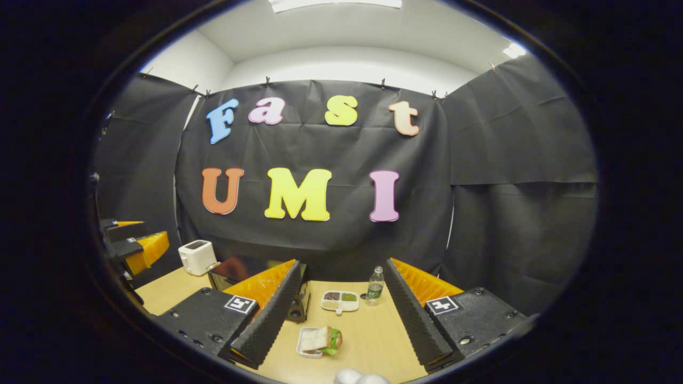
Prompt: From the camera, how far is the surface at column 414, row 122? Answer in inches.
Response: Estimated at 36.8 in.

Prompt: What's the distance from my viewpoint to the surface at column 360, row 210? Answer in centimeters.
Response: Approximately 87.6 cm.

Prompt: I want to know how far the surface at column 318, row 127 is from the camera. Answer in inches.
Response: It's 35.1 in away.

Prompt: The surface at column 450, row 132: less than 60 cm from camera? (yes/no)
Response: no

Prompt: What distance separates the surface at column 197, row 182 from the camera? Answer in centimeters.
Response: Close to 74.9 cm.

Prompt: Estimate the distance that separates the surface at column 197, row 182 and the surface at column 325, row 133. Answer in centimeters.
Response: Just about 83.9 cm.

